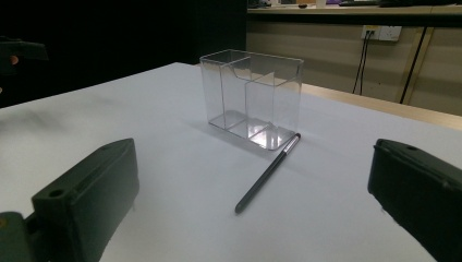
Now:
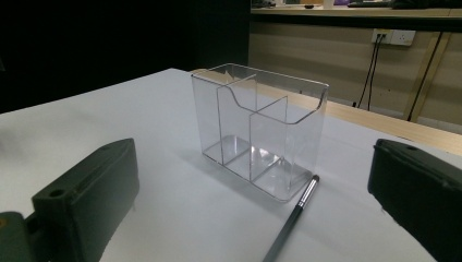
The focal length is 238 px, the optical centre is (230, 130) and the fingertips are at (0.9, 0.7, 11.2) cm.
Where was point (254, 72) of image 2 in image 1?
[248, 55]
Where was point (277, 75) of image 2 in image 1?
[267, 57]
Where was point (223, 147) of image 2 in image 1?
[226, 118]
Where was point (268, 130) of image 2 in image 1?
[260, 94]
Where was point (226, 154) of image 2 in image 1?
[227, 122]
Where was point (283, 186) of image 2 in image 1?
[272, 140]
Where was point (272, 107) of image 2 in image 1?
[264, 80]
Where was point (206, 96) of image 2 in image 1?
[212, 73]
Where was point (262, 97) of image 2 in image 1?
[255, 74]
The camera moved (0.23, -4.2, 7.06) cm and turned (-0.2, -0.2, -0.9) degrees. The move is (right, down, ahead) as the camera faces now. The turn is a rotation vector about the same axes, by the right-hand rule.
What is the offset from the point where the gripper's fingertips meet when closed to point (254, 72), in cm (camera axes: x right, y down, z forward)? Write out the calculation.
Match in image 1: (248, 55)
Lens distortion: small
Without the rotation = (248, 55) rotated by (0.2, 0.2, 0.9) degrees = (250, 54)
Shift in y = 54 − 72 = -18 px
Pixels from centre = 54 − 130 = -76 px
Depth = (focal length × move down − pixels from centre × move ahead) ÷ shift = (238 × (-4.2) − (-76) × 7.06) ÷ (-18) = (-999.6 − (-536.56)) ÷ (-18) = -463.04 ÷ (-18) = 25.7 cm
Right of the camera = (x − centre x) × depth ÷ focal length = (254 − 230) × 25.7 ÷ 238 = 2.6 cm
Down from the camera = (y − centre y) × depth ÷ focal length = (72 − 130) × 25.7 ÷ 238 = -6.3 cm
From the fingertips = (right, down, depth) − fingertips = (2.6, -6.3, 25.7) − (0.9, 0.7, 11.2) = (1.7, -7.0, 14.5) cm
Is that point where the fingertips would close? no
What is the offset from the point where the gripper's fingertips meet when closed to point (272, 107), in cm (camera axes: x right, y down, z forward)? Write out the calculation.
Match in image 1: (264, 80)
Lens distortion: small
Without the rotation = (264, 80) rotated by (0.2, 0.2, 0.9) degrees = (266, 80)
Shift in y = 80 − 107 = -27 px
Pixels from centre = 80 − 130 = -50 px
Depth = (focal length × move down − pixels from centre × move ahead) ÷ shift = (238 × (-4.2) − (-50) × 7.06) ÷ (-27) = (-999.6 − (-353)) ÷ (-27) = -646.6 ÷ (-27) = 23.9 cm
Right of the camera = (x − centre x) × depth ÷ focal length = (272 − 230) × 23.9 ÷ 238 = 4.2 cm
Down from the camera = (y − centre y) × depth ÷ focal length = (107 − 130) × 23.9 ÷ 238 = -2.3 cm
From the fingertips = (right, down, depth) − fingertips = (4.2, -2.3, 23.9) − (0.9, 0.7, 11.2) = (3.3, -3.0, 12.7) cm
Is that point where the fingertips would close? no
